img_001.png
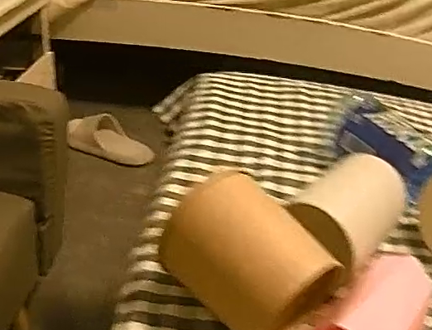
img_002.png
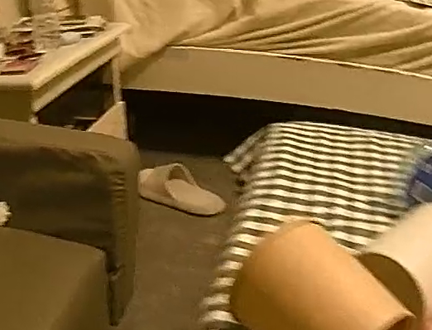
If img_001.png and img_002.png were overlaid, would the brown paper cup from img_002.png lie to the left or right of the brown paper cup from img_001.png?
Right.
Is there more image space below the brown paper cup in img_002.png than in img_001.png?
No.
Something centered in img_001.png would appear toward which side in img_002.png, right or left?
Right.
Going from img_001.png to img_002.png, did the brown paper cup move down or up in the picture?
Down.
